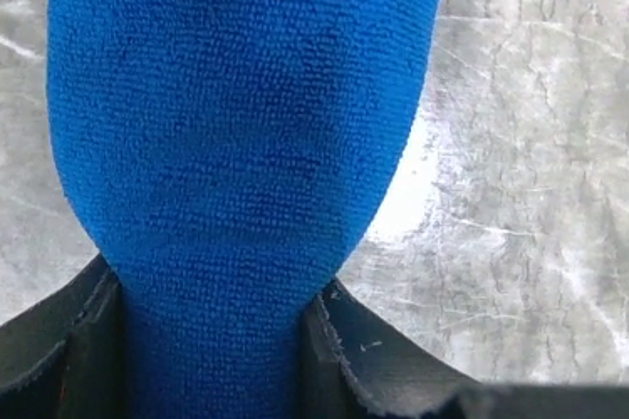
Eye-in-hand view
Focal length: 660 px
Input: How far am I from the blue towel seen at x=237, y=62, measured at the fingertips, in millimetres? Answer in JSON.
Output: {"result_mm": 64}
